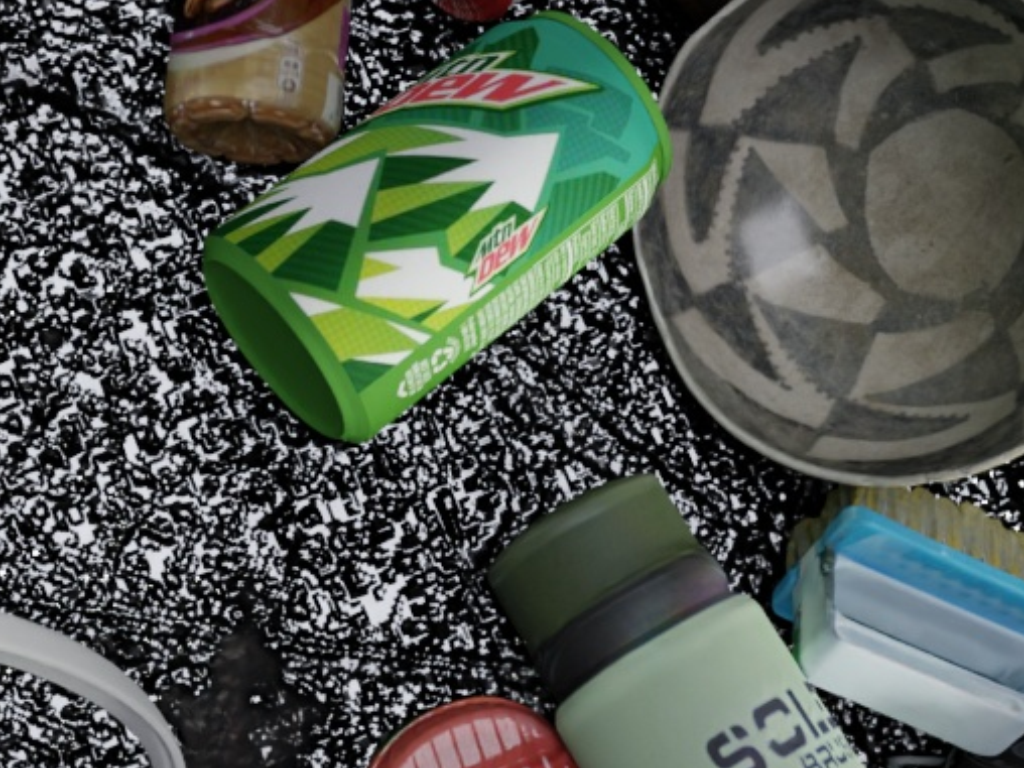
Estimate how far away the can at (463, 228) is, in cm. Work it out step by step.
Opposite edges: (251, 367), (637, 71)
Actual size ~ 16.0 cm
Size in pixels = sqrt((637 - 251)**2 + (367 - 71)**2) = 486 px
Focal length ~ 1850 px
Depth = focal length * actual size / size in pixels = 1850 * 16.0 / 486 = 60.9 cm
